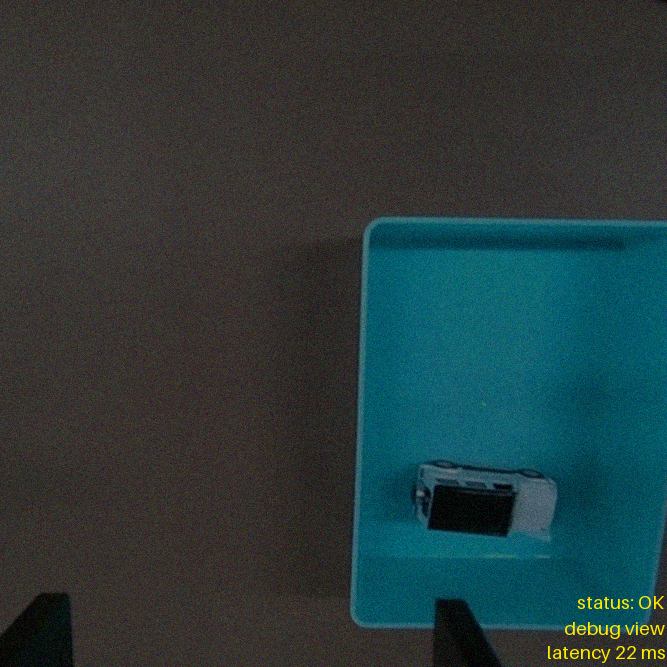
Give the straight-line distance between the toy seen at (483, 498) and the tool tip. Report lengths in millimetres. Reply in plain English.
Measured at the fingertips, my distance to the toy seen at (483, 498) is 378 millimetres.

